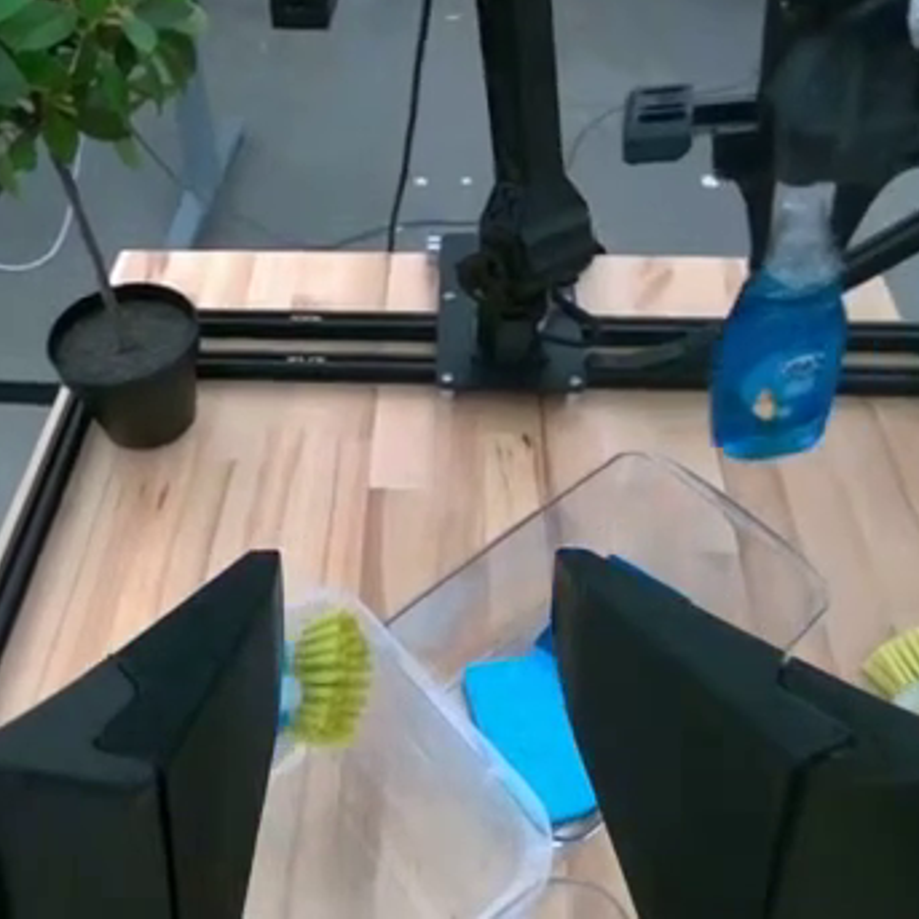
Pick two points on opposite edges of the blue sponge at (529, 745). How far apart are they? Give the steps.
True size: about 10.3 cm
Edge pixels: (504, 659), (553, 823)
Size in the image = sqrt((553 - 504)^2 + (823 - 659)^2) = 171 px
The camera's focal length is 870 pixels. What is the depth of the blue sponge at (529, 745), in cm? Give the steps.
Depth = focal length * true size / size in the image = 870 * 10.3 / 171 = 52.4 cm
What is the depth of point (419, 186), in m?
2.533
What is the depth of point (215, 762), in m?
0.073
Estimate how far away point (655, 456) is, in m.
0.699
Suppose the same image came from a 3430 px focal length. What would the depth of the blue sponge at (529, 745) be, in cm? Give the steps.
Depth = focal length * true size / size in the image = 3430 * 10.3 / 171 = 206.6 cm
